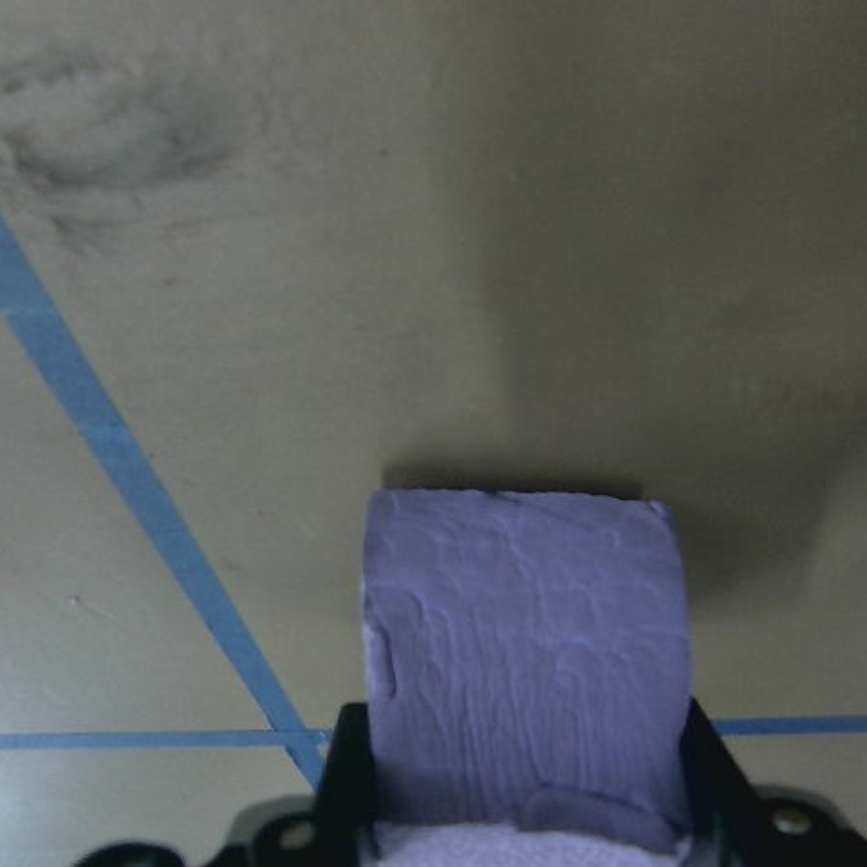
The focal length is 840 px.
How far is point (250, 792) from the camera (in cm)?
29.2
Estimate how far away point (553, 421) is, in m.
0.154
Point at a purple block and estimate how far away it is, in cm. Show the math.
Pixel: (528, 640)
Edge pixels: (526, 495), (526, 828)
Size in pixels = 828 − 495 = 333 px
Actual size ≈ 5.5 cm
Distance from the camera = focal length × actual size / size in pixels = 840 × 5.5 / 333 = 13.9 cm
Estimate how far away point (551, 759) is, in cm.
13.5
